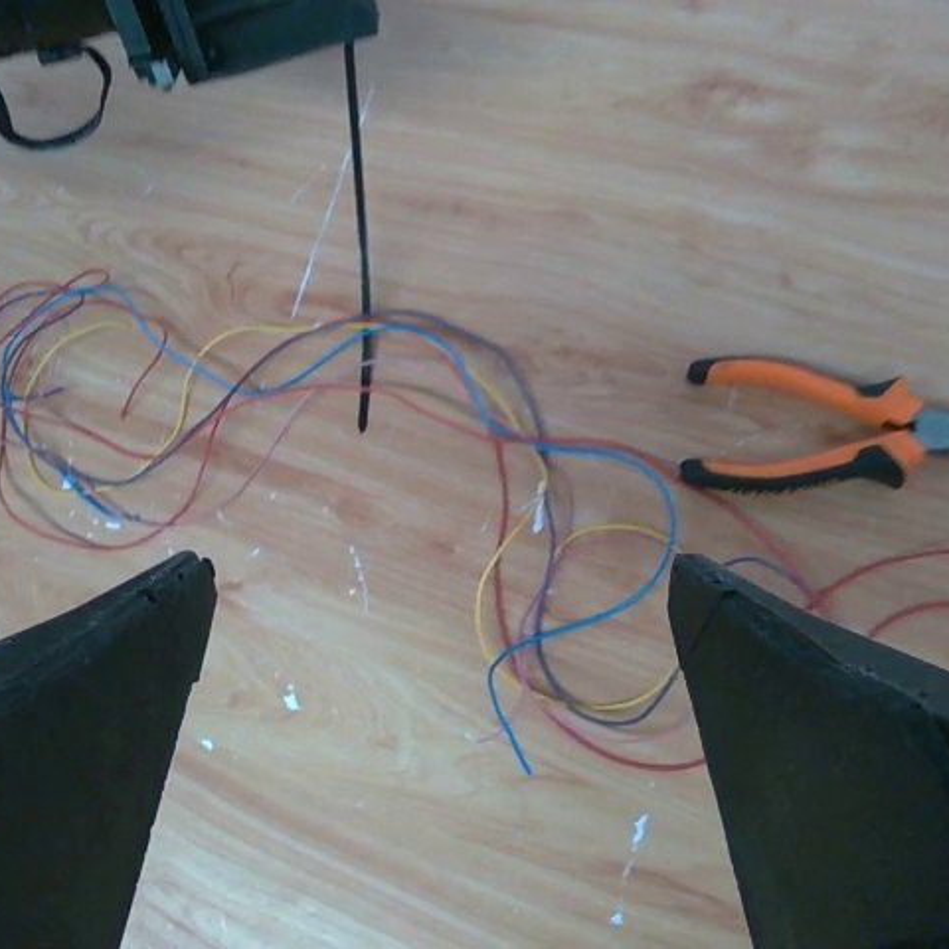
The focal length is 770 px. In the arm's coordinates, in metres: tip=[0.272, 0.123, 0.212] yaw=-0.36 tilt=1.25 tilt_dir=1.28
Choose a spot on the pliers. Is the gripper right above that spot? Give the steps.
Pliers: at (916, 430)
Spot straight below the gripper: (520, 683)
Error right in the image ≈ 0.172 m
Error up in the image ≈ 0.097 m
Image right, in the arm's axes = (cos(yaw), sin(yaw)) = (cos(-0.36), sin(-0.36)) = (0.936, -0.352)
Image up, in the arm's axes = (-sin(yaw), cos(yaw)) = (0.352, 0.936)
Move = error right × image right + error up × image up = 0.172 × (0.936, -0.352) + 0.097 × (0.352, 0.936) = (0.195, 0.030) m
New position = tip + move = (0.272, 0.123) + (0.195, 0.030) = (0.467, 0.153) m
Distance to move = √(0.195² + 0.030²) = 0.197 m
Lined up (within 0.02 m)? 0.197 ≥ 0.02, so no
